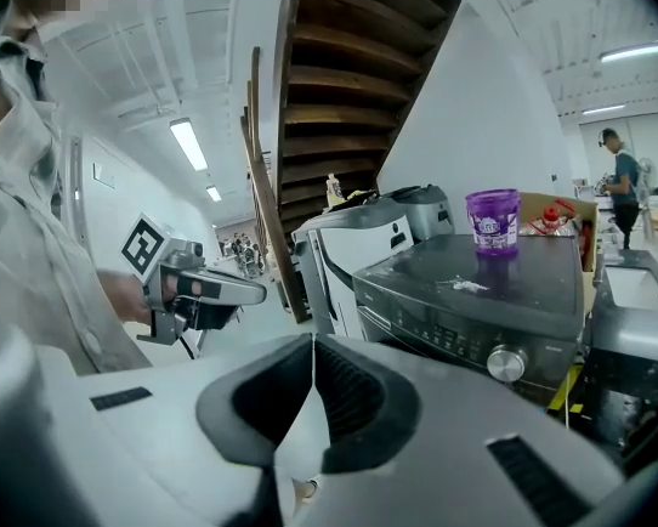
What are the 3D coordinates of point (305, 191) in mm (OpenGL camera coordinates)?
(-257, 799, -1905)

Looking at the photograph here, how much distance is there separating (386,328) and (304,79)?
1.46 m

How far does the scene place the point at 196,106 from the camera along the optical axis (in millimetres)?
1266

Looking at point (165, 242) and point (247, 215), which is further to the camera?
point (247, 215)

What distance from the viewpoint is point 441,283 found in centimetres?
42.2

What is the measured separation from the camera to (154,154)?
1.66 m

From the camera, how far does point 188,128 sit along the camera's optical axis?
1210 millimetres

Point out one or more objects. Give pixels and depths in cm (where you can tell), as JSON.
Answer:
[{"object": "purple cup", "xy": [491, 222]}, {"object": "machine", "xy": [470, 295], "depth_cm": 33.4}]

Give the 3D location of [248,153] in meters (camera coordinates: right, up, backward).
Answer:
(-0.848, 1.159, -1.617)

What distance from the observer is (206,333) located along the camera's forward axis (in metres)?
2.21

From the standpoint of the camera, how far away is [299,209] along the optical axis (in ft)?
6.78

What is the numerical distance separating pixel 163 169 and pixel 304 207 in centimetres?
238.9

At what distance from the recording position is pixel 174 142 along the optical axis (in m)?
1.74

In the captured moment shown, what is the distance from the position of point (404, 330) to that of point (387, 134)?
2.09m

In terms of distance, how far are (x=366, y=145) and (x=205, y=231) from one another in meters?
3.86

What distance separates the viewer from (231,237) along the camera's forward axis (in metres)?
4.01

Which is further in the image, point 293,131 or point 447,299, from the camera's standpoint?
point 293,131
